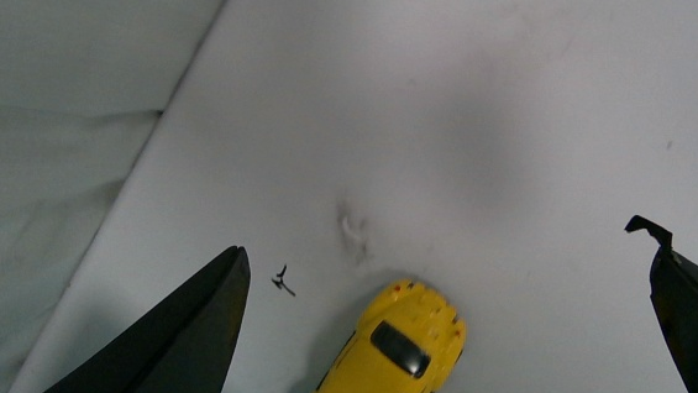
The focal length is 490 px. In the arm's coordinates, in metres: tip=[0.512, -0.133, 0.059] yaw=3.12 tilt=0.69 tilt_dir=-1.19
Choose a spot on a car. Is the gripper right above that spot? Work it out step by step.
Car: pixel (404, 347)
Going straight down, the gripper lands at: (498, 222)
Error right in the picture ≈ -0.035 m
Error up in the picture ≈ -0.052 m
Picture right, in the arm's axes = (cos(yaw), sin(yaw)) = (cos(3.12), sin(3.12)) = (-1.000, 0.022)
Picture up, in the arm's axes = (-sin(yaw), cos(yaw)) = (-0.022, -1.000)
Move = error right · picture right + error up · picture up = -0.035 · (-1.000, 0.022) + (-0.052) · (-0.022, -1.000) = (0.036, 0.051) m
New position = tip + move = (0.512, -0.133) + (0.036, 0.051) = (0.548, -0.082) m
Distance to move = √(0.036² + 0.051²) = 0.062 m
Lined up (within 0.02 m)? 0.062 ≥ 0.02, so no
